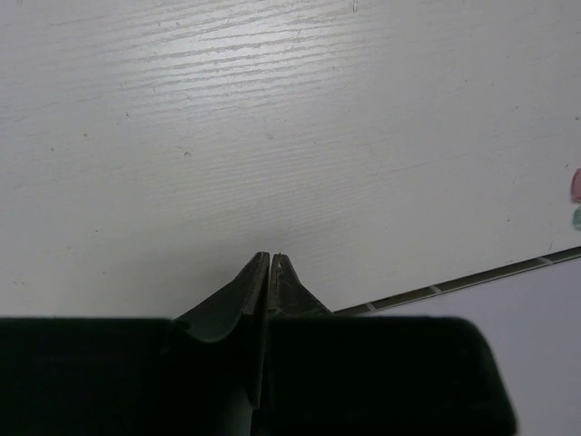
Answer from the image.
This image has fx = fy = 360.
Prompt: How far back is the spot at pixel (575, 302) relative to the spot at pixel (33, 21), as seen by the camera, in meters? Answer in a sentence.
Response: The offset in depth of the spot at pixel (575, 302) relative to the spot at pixel (33, 21) is 0.089 metres.

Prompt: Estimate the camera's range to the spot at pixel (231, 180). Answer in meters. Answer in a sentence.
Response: The z-distance from the camera to the spot at pixel (231, 180) is 0.237 metres.

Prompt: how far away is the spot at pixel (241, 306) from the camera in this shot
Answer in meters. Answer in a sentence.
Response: Along the camera's viewing axis, the spot at pixel (241, 306) is 0.089 metres out.

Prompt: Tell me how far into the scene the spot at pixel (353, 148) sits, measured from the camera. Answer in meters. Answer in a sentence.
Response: The camera sees the spot at pixel (353, 148) at a depth of 0.244 metres.

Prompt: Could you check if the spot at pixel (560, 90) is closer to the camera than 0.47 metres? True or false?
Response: true

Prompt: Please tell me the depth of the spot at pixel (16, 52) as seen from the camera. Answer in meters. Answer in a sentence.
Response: The distance from the camera to the spot at pixel (16, 52) is 0.205 metres.

